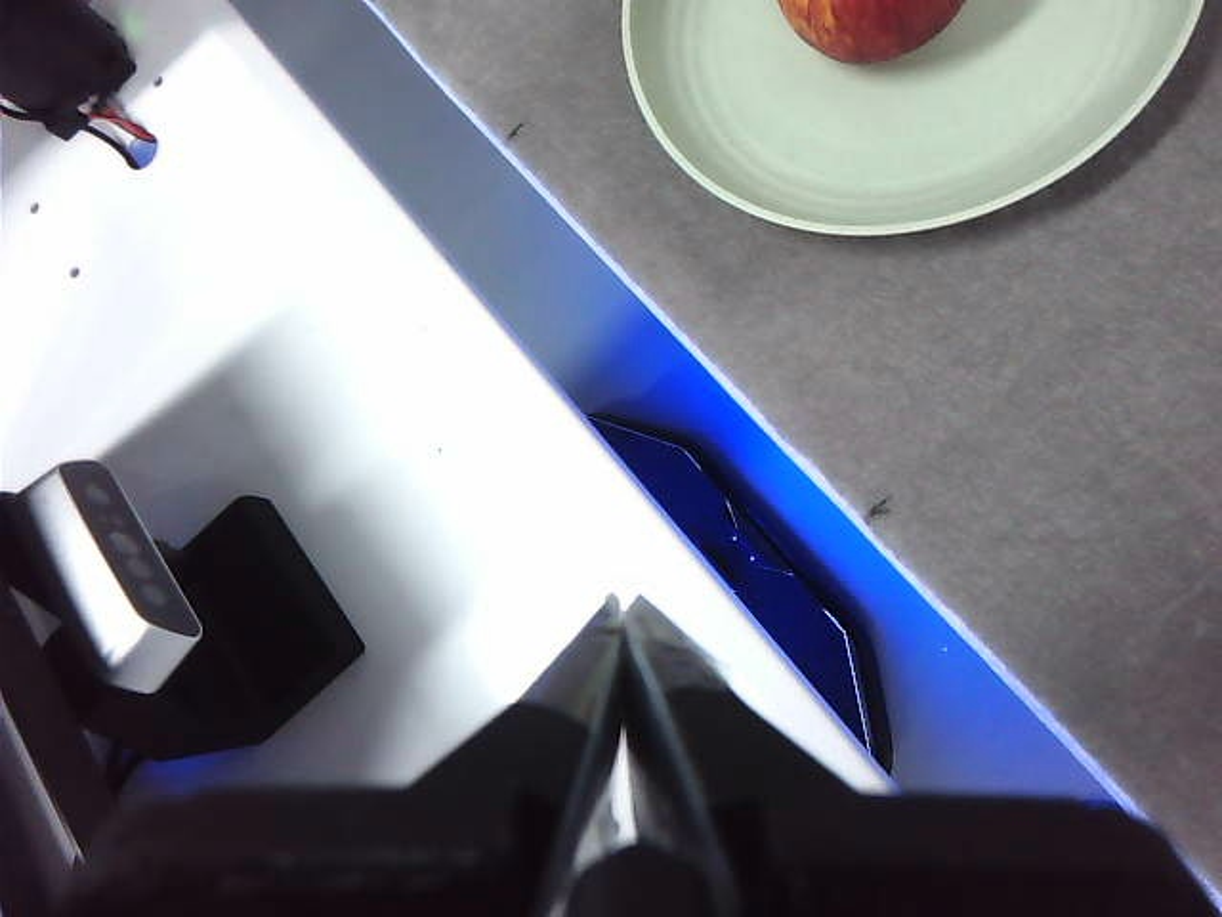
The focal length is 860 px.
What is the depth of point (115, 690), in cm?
28.2
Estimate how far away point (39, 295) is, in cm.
43.9
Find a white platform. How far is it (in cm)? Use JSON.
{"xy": [287, 381], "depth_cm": 38.5}
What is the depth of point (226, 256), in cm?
40.6
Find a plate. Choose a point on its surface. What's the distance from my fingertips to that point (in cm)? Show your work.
Where the fingertips would meet: pixel (625, 622), depth ≈ 13.4 cm
Plate: pixel (919, 132), depth ≈ 31.8 cm
Ahead = object depth - fingertip depth = 31.8 - 13.4 = 18.4 cm
Right of the fingertips ≈ 10.8 cm
Down from the fingertips ≈ -14.5 cm
Distance = sqrt(ahead^2 + right^2 + down^2) = sqrt(18.4^2 + 10.8^2 + (-14.5)^2) = 25.8 cm
